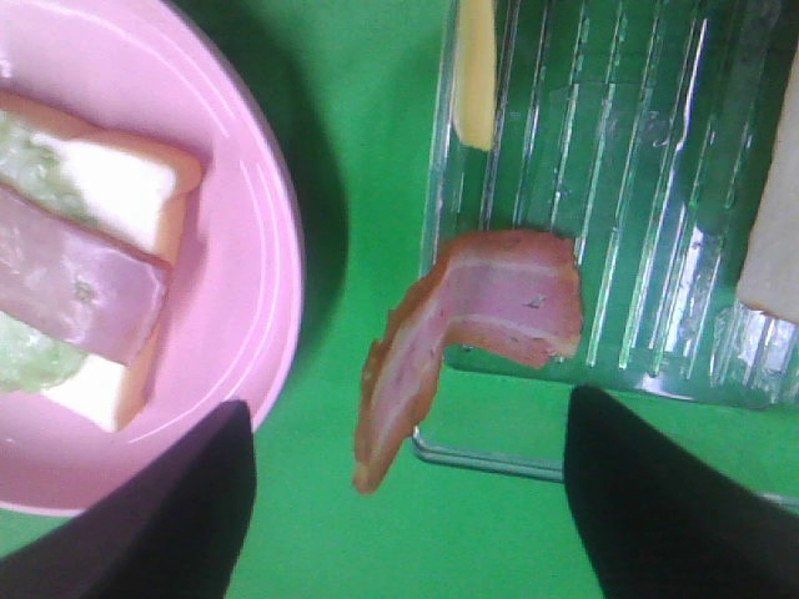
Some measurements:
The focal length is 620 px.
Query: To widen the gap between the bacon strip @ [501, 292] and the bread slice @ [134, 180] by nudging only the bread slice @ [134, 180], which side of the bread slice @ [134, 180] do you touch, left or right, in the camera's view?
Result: Right
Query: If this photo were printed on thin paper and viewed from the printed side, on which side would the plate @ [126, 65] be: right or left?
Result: Left
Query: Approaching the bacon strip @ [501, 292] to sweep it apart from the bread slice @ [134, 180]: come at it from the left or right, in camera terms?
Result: Left
